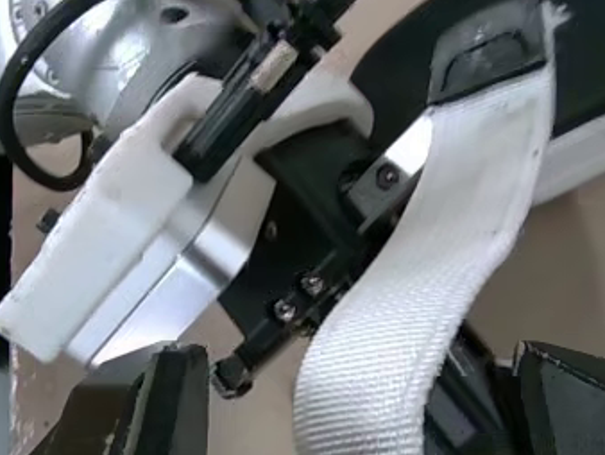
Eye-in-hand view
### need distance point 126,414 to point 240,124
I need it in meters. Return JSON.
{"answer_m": 0.055}

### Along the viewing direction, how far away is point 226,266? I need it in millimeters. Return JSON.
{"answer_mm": 117}

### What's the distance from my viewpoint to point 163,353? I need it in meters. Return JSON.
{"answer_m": 0.090}

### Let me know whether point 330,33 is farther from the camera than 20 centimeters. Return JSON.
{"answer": false}

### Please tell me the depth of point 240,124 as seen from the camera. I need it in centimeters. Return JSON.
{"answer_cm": 11.3}

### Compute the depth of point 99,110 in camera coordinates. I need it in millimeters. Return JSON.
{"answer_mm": 195}

